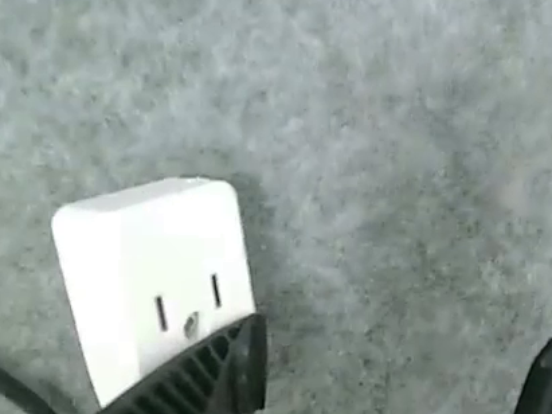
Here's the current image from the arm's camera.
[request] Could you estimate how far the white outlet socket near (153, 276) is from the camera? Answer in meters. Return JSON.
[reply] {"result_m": 0.107}
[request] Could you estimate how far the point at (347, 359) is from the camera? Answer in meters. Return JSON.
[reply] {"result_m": 0.141}
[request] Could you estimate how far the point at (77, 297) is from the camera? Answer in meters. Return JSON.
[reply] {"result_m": 0.110}
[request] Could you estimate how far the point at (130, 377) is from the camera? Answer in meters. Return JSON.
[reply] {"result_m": 0.107}
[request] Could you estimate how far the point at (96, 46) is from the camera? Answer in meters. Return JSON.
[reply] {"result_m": 0.115}
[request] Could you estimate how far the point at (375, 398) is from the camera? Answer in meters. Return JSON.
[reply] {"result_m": 0.145}
